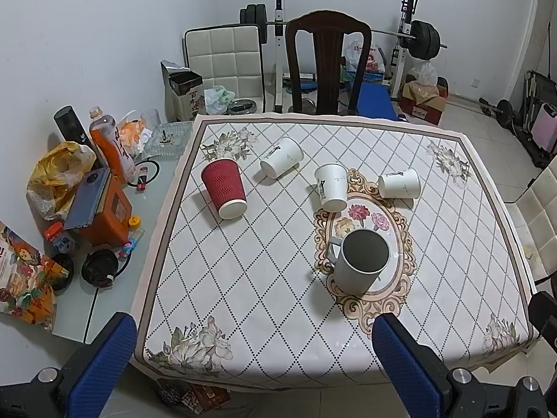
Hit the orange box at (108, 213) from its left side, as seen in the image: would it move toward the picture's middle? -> yes
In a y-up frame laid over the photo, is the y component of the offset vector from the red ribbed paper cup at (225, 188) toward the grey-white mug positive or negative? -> negative
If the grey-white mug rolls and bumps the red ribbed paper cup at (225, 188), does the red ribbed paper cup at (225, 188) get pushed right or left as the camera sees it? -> left
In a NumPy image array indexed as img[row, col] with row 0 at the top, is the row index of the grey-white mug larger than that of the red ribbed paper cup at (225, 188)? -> yes
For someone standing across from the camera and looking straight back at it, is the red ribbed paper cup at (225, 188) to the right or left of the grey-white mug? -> right
